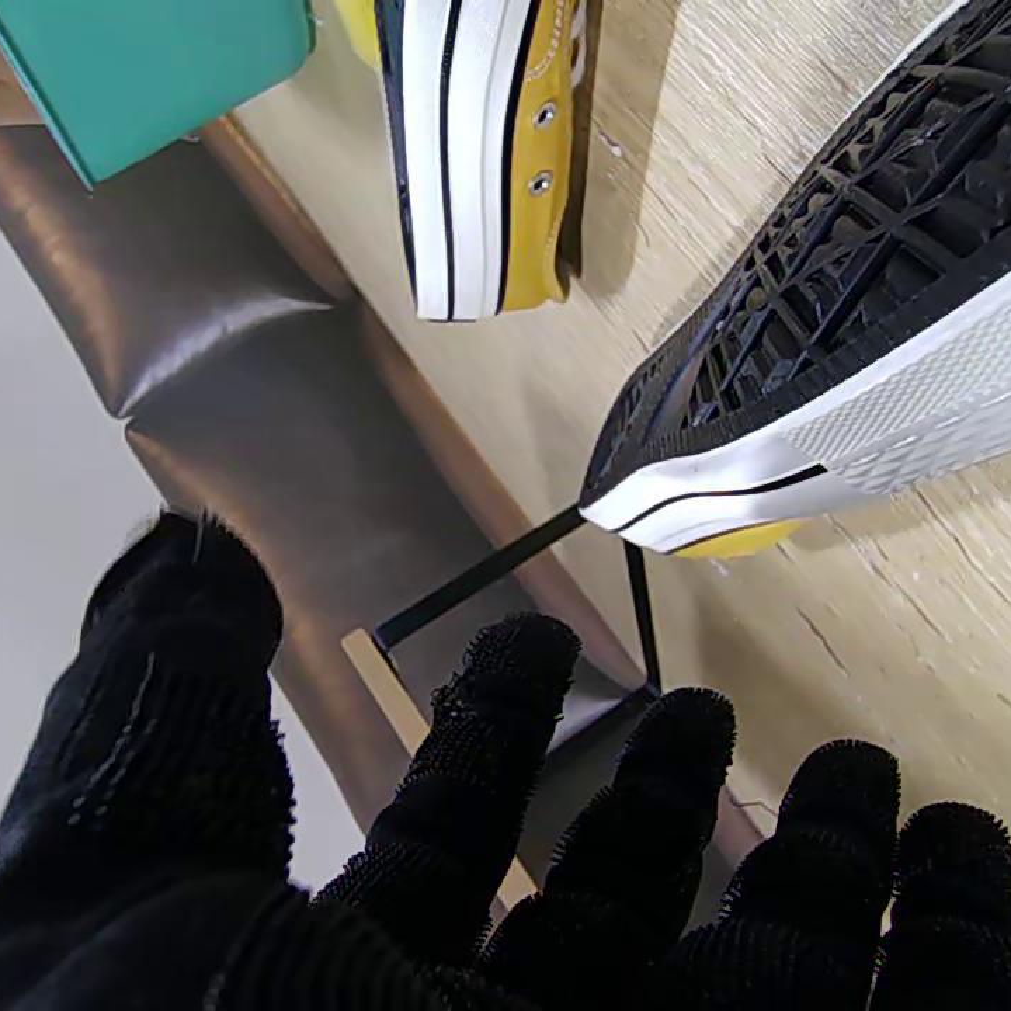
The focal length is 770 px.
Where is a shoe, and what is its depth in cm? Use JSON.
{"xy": [483, 58], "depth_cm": 21.4}
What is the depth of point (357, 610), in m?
0.560
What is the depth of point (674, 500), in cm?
16.9
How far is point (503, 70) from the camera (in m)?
0.218
